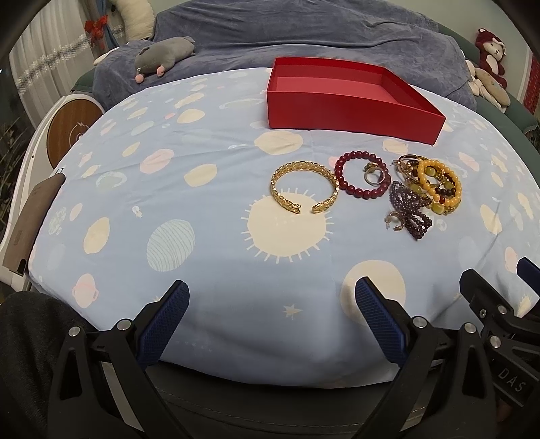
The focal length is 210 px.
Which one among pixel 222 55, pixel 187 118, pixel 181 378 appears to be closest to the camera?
pixel 181 378

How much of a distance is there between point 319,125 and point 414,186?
0.427ft

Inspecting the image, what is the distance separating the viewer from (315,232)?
0.153 metres

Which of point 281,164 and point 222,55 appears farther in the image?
point 222,55

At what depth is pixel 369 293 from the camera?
9.3 centimetres

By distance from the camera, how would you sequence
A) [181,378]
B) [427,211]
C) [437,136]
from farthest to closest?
[437,136] → [427,211] → [181,378]

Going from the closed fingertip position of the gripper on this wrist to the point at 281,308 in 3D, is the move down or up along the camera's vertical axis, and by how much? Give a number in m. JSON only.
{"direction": "down", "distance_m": 0.021}

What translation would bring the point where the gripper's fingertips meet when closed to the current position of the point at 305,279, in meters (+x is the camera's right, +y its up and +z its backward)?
(0.023, -0.005, -0.002)

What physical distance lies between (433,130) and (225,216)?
0.284 metres

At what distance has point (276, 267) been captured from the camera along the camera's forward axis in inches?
5.48

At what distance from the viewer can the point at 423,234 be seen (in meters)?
0.133

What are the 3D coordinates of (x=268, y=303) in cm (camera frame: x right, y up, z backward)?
(-0.2, -5.4, -12.5)

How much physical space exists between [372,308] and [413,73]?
3.847 ft

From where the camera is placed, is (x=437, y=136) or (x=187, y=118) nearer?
(x=437, y=136)

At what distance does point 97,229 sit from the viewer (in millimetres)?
168

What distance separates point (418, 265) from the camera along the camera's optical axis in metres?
0.128

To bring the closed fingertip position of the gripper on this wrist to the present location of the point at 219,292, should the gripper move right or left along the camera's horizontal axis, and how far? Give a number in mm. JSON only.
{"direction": "left", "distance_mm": 34}

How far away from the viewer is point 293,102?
0.205 m

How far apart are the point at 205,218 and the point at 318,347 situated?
5.06 inches

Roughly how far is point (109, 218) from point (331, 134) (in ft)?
0.890

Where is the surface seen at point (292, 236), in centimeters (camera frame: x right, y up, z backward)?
(1.6, -1.2, -15.2)

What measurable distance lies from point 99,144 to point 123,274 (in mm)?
332

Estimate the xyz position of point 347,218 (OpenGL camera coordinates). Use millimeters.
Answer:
(62, 1, -158)

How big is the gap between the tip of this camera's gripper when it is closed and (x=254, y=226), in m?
0.043

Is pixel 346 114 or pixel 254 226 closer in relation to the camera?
pixel 254 226

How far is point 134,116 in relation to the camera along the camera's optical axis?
33.5cm

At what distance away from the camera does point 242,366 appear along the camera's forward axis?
0.103 metres
